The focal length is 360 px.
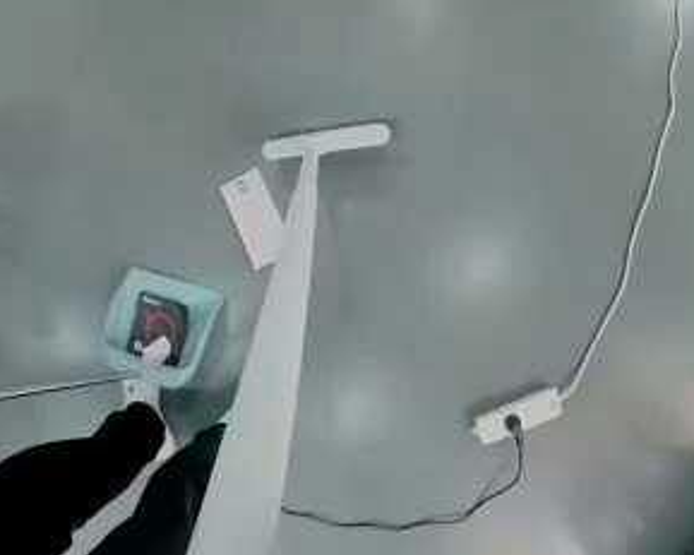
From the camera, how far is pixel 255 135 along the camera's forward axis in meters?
0.83

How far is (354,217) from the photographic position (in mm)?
818

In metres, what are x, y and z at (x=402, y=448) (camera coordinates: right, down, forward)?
(0.144, 0.367, 0.799)

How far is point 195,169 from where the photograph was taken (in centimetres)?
83.0

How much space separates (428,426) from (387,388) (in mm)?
127

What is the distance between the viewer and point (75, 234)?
32.69 inches

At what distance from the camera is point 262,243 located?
2.684 ft

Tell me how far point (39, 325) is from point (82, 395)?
26.4 centimetres

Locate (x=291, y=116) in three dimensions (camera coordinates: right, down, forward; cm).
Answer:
(-10.0, -35.3, 82.9)

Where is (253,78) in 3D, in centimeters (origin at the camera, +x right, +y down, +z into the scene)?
(-17.7, -46.2, 83.4)

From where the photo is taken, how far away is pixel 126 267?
2.705 feet

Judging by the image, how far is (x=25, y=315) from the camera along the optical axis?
826 millimetres

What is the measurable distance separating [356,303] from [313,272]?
11.2 centimetres

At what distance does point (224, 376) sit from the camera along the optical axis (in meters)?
0.81

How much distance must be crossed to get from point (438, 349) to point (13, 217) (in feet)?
4.01

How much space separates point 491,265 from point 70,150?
106.0cm

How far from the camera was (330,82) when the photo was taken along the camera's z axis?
82.9 cm

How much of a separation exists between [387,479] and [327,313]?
408 millimetres
